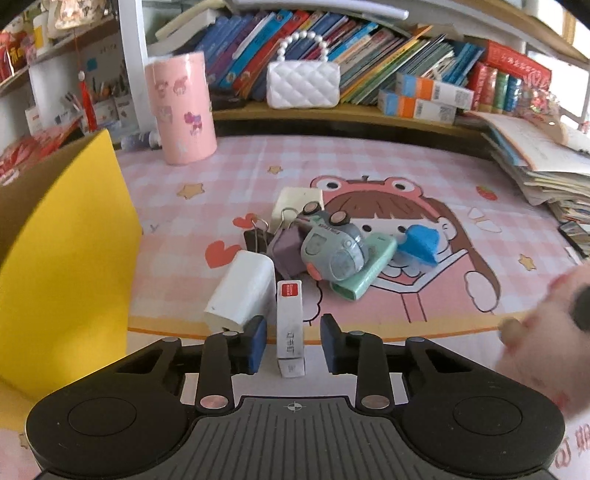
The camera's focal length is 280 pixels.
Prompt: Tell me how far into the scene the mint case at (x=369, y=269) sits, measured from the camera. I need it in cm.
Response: About 19.4 cm from the camera.

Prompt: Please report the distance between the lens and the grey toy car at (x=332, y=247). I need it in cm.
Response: About 17.1 cm from the camera.

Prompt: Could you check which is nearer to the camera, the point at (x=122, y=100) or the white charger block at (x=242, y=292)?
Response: the white charger block at (x=242, y=292)

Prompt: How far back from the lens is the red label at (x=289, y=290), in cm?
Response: Somewhere near 16.8 cm.

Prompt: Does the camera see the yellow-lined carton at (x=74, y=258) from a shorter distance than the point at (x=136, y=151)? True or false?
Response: True.

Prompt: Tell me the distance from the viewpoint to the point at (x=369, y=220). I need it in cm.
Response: I'd say 26.8 cm.

